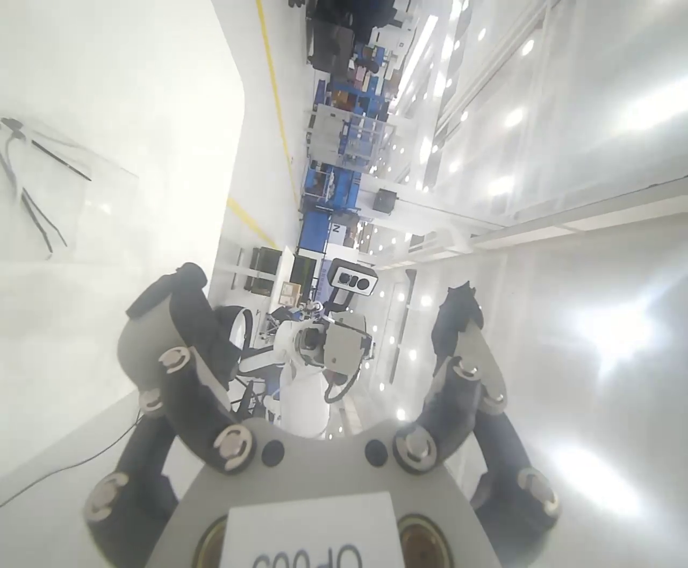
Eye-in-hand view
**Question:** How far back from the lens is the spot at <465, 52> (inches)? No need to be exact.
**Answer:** around 191 in

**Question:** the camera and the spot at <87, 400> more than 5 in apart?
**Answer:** yes

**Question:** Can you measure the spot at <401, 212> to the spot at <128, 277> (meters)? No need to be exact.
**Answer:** around 6.22 m

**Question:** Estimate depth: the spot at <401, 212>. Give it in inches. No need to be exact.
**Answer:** around 234 in

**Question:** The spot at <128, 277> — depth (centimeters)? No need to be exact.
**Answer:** around 31 cm

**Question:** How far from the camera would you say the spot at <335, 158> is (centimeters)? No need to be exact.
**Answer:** around 520 cm

